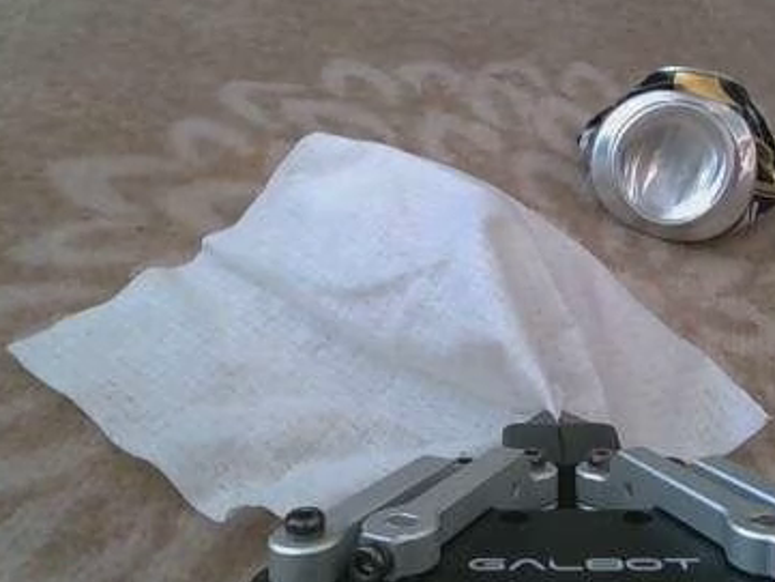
[request] Is the silvery can located at (681, 155) more than 4cm wide, edge to edge?
[reply] Yes
[request] Where along the depth axis is the white napkin located at (374, 316), counting from the camera? (in cm) Tell me briefly.
[reply] About 25.9cm.
[request] Say how far the white napkin located at (374, 316) is from the silvery can located at (681, 155). (in cm) Tell me briefly.
[reply] Straight line: 14.8cm.
